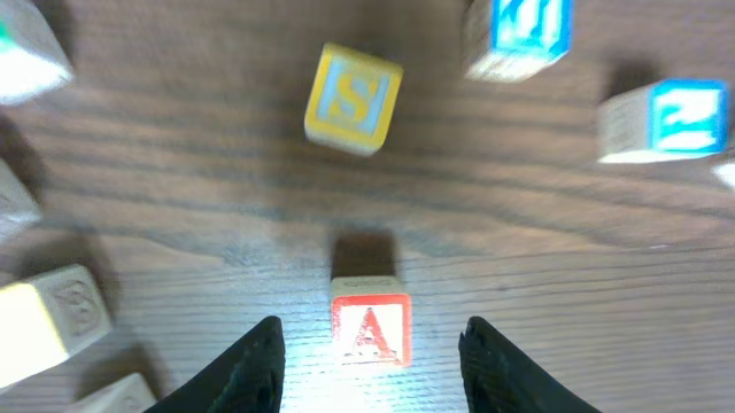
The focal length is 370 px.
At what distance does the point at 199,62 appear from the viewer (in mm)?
156

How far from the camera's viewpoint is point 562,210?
180mm

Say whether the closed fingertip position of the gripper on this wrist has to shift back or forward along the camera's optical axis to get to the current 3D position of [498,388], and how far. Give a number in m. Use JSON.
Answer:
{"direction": "back", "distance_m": 0.025}

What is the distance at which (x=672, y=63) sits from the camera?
7.24 inches

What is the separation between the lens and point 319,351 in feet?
0.551

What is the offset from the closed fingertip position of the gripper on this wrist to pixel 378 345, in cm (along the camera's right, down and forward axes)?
(0.4, 1.9, 4.6)

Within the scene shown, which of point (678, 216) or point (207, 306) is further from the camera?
point (678, 216)

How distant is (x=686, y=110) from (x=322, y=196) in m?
0.156

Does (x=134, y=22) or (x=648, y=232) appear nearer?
(x=134, y=22)

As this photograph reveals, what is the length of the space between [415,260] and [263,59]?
0.111m

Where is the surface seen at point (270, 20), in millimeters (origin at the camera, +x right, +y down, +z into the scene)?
(-43, -80, 159)

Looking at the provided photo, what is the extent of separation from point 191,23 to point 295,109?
5.5cm

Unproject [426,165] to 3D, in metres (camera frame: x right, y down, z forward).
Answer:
(0.026, -0.019, 0.170)

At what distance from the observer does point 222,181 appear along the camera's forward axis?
0.160 metres

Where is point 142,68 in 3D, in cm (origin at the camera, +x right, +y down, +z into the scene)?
(-9.4, -5.8, 15.4)

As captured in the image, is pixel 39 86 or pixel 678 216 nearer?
pixel 39 86

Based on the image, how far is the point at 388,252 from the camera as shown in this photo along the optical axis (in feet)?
0.557

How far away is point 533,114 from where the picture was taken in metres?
0.176

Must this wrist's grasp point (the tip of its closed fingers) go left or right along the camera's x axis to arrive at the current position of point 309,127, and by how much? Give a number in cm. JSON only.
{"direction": "left", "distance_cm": 2.1}

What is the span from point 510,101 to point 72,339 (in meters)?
0.202

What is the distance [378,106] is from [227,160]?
0.230ft

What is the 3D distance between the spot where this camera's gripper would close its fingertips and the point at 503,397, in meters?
0.037

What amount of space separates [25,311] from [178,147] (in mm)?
77

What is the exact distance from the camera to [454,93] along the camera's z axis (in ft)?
0.559

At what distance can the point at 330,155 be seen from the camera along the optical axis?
0.165m
